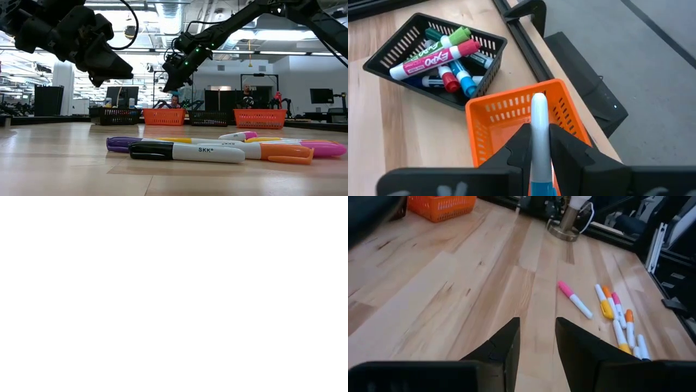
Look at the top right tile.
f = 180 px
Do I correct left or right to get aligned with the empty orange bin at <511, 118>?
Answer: left
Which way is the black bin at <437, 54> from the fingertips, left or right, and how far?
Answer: 122 millimeters left
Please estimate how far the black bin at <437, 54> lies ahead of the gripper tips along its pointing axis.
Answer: about 139 millimeters
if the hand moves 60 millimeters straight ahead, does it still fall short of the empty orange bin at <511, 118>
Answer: yes
